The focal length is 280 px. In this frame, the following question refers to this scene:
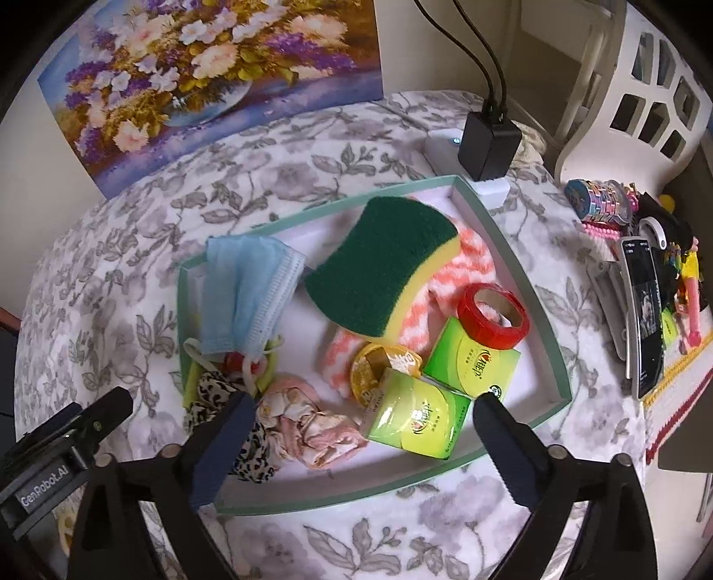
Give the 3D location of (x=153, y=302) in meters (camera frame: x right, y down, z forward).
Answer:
(-0.243, -0.014, 0.252)

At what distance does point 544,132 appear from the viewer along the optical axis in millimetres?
299

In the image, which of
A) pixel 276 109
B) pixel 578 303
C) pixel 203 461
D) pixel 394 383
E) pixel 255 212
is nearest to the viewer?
pixel 203 461

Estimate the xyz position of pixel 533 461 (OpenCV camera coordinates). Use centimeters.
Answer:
(5.1, 4.4, 6.1)

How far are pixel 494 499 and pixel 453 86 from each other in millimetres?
619

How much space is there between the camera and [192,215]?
0.954 feet

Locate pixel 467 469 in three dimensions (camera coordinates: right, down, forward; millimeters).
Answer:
(82, 120, 177)

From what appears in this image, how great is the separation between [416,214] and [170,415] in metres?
0.28

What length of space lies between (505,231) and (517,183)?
91 mm

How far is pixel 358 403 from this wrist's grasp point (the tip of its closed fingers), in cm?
7.1

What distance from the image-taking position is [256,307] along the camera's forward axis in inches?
7.19

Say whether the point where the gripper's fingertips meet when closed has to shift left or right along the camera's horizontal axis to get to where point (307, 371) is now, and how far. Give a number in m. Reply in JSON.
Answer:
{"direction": "left", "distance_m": 0.044}

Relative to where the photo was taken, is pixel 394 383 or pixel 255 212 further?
pixel 255 212

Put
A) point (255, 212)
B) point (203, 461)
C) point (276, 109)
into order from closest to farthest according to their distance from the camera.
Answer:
point (203, 461) → point (255, 212) → point (276, 109)

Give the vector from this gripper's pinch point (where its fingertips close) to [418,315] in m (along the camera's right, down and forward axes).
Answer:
(0.038, -0.036, 0.058)

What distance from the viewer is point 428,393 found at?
165 millimetres

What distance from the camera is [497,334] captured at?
6.69 inches

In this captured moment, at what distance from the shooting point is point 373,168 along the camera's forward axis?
0.937 feet

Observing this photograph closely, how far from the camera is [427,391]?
6.48 inches

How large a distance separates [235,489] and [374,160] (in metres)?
0.37

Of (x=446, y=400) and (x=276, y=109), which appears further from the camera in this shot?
(x=276, y=109)

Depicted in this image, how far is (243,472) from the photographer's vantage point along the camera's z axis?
5.88 inches

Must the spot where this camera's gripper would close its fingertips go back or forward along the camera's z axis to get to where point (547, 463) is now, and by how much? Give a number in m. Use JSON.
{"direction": "back", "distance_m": 0.071}

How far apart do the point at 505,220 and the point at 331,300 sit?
0.685 feet

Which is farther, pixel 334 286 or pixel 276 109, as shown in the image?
pixel 276 109

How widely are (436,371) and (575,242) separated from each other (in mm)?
237

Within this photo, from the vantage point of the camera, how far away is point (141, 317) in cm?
24.7
